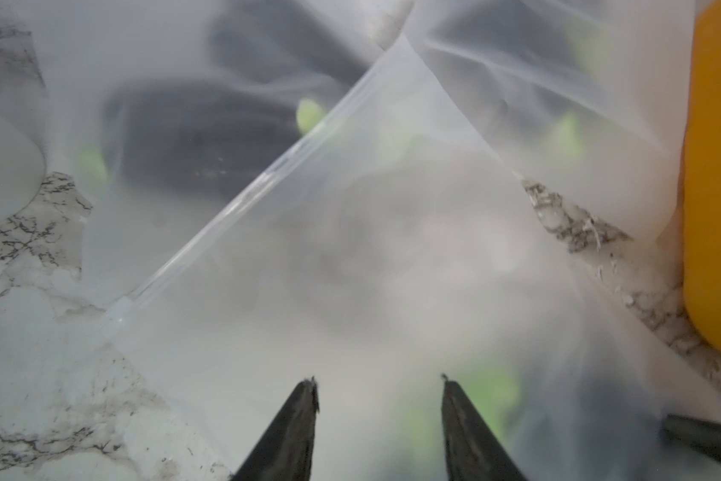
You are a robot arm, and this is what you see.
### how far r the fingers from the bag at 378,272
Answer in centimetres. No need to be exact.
That's about 11 centimetres.

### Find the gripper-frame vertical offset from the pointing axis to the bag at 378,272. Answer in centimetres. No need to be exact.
It's 3 centimetres down in the gripper's frame.

